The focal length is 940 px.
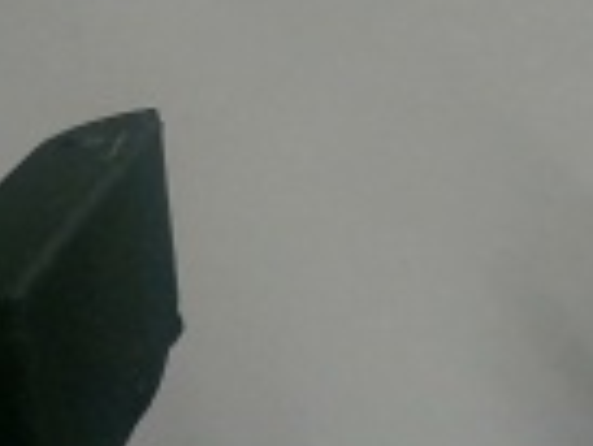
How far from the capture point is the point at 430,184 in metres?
0.191

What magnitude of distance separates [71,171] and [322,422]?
0.096 metres

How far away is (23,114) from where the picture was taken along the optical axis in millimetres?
243

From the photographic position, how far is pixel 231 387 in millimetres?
184

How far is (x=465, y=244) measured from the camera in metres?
0.182

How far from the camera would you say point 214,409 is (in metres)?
0.184

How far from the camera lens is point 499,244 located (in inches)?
7.05

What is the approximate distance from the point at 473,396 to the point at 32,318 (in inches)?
4.24

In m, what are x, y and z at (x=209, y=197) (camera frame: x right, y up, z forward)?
(-0.018, 0.006, 0.210)

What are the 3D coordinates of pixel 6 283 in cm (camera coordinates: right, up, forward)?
(-2.1, -0.4, 7.4)

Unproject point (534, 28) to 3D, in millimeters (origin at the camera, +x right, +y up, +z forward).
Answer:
(53, 43, 202)

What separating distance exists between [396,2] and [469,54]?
1.01 inches

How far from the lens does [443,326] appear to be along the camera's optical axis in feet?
0.574

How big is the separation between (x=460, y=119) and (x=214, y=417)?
0.257ft

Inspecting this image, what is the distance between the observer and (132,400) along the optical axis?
93 millimetres

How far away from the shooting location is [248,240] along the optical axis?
200mm
